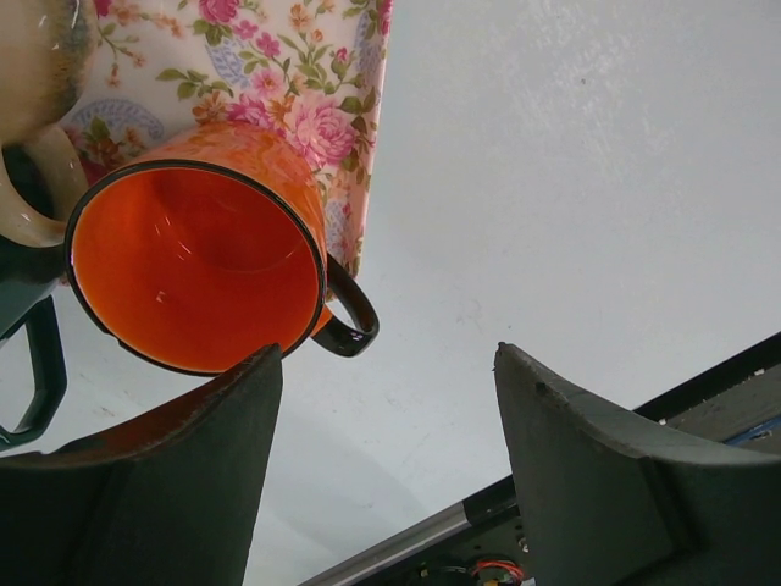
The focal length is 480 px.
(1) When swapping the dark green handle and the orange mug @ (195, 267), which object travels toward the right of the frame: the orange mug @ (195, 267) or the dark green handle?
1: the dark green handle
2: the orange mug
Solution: 1
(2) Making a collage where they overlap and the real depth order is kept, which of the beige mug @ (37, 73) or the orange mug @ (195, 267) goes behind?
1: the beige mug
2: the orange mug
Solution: 2
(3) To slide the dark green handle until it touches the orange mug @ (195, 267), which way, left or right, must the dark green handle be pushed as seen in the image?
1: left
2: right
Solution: 2
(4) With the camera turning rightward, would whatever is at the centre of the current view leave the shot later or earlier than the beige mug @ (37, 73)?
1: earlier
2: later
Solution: 2
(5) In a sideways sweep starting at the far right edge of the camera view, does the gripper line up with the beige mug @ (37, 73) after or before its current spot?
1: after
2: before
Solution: 1
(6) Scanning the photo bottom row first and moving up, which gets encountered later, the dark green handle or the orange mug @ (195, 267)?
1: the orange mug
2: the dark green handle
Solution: 1
